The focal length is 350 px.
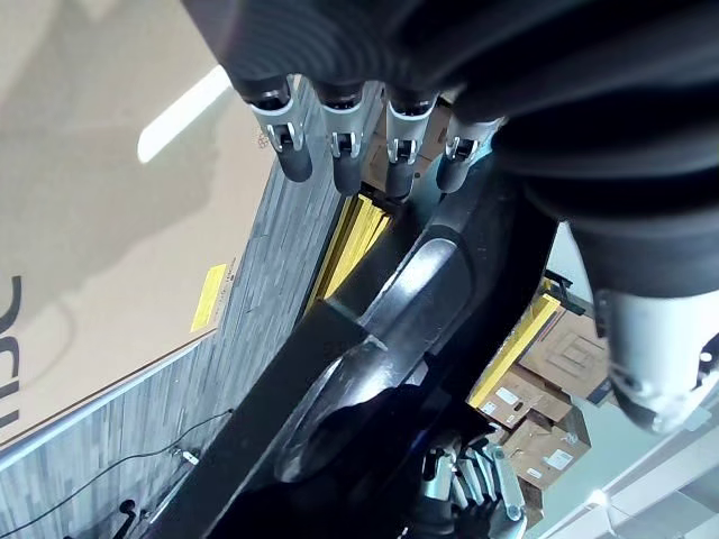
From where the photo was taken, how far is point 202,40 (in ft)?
0.876

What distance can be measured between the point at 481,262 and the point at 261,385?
6.56 inches

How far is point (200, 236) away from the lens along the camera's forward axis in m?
0.380

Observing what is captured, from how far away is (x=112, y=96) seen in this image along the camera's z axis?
0.752ft

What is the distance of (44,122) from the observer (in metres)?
0.205

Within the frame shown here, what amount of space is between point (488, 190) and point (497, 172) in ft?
0.036

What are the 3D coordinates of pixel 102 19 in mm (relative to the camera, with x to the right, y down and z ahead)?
(-155, -158, 201)

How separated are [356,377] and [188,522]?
0.111 m

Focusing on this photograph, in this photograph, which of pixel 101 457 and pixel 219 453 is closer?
pixel 219 453

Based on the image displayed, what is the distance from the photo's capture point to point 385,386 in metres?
0.251

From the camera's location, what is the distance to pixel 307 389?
14.5 cm

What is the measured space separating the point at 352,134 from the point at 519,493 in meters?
0.239

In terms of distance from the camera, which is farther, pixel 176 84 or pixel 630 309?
pixel 176 84

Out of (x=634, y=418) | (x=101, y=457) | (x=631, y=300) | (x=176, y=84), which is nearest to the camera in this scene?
(x=631, y=300)

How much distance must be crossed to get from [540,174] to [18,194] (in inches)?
11.36

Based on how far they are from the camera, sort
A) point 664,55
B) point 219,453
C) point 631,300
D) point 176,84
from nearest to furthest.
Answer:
point 664,55 → point 631,300 → point 219,453 → point 176,84

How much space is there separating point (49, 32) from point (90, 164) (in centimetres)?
8.0

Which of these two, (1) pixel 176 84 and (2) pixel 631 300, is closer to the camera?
(2) pixel 631 300

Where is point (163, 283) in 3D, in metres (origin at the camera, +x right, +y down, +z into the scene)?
(-0.215, -0.007, 0.369)

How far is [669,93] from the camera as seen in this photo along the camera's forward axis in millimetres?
49

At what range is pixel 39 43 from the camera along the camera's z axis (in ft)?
0.598

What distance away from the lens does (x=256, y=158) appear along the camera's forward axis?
1.312 ft

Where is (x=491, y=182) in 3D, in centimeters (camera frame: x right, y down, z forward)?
(7.4, -6.4, 20.9)
